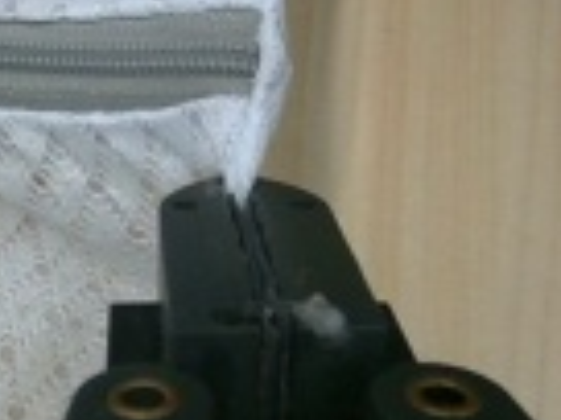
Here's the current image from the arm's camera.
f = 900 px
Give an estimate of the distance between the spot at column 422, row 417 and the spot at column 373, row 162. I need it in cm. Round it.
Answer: Approximately 9 centimeters
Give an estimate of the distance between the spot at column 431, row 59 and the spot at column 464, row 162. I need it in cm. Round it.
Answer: Approximately 2 centimeters
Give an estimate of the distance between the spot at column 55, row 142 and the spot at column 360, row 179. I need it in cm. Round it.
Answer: Approximately 5 centimeters
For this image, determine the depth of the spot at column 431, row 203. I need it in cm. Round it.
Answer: Approximately 15 centimeters
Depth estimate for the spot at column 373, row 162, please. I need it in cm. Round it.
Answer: Approximately 15 centimeters
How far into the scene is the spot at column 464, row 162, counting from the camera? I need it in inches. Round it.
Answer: Approximately 6 inches
